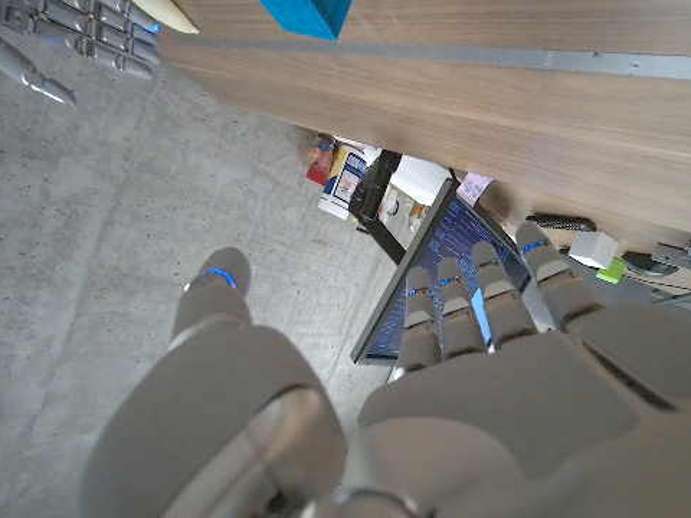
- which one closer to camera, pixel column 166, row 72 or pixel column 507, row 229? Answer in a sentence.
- Pixel column 166, row 72 is in front.
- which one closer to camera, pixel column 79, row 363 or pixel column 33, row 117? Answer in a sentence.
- Pixel column 33, row 117 is in front.
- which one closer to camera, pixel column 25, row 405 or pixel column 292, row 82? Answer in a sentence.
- Pixel column 292, row 82 is in front.
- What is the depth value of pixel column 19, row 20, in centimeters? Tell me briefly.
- Approximately 36.3 cm.
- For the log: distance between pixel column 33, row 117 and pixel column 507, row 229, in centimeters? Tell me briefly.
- About 123.3 cm.
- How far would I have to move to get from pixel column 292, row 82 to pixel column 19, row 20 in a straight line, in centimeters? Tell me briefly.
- Straight line: 29.5 cm.
